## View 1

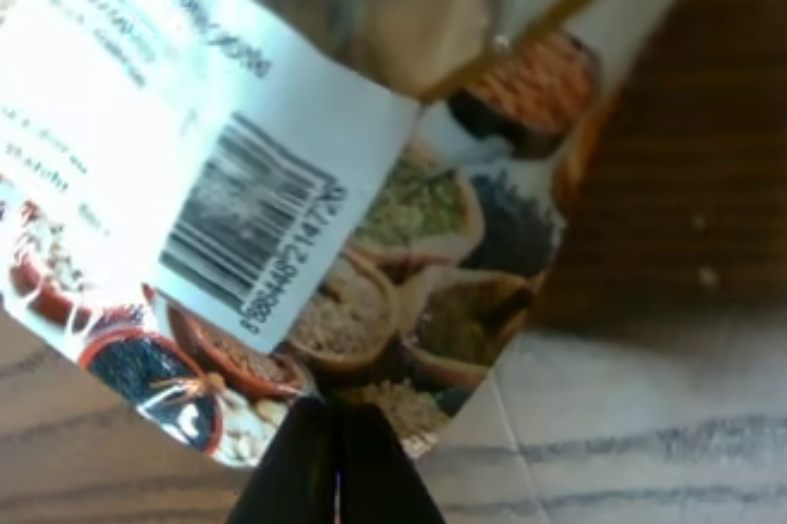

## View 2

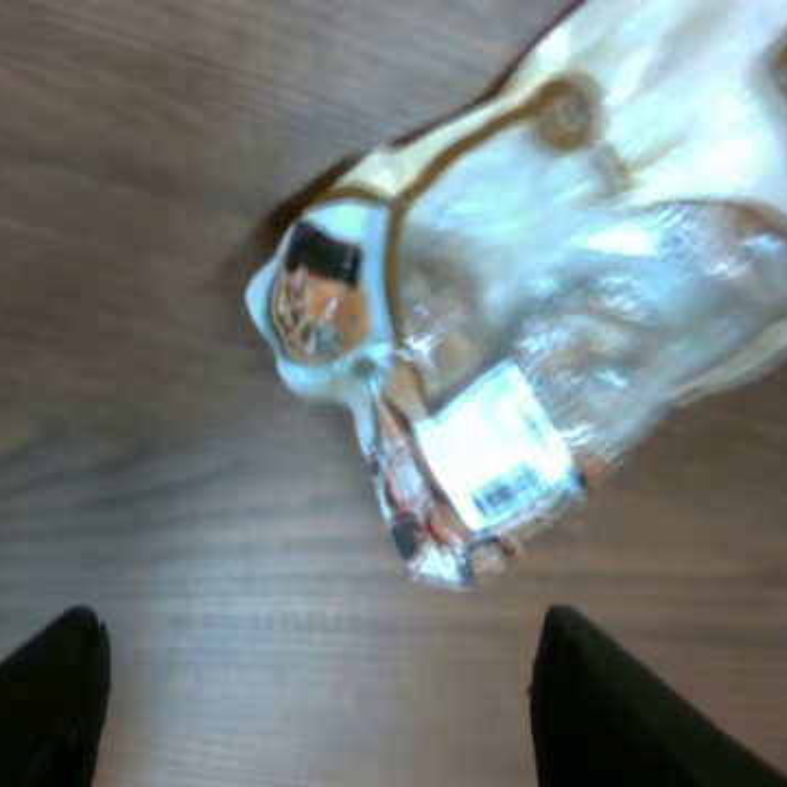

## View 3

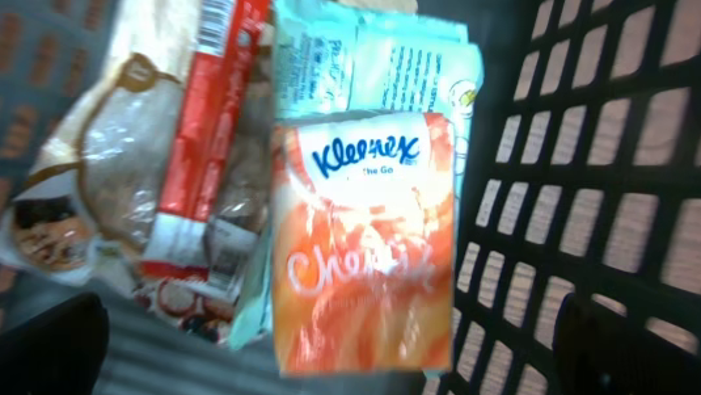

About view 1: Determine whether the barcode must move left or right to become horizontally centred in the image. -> right
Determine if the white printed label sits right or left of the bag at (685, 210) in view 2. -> left
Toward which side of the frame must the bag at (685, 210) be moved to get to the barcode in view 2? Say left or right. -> left
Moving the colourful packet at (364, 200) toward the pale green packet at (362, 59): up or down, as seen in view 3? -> up
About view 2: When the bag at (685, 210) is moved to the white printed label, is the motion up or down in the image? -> down
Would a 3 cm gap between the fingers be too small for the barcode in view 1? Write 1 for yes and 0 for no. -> 0
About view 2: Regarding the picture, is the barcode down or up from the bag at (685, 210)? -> down
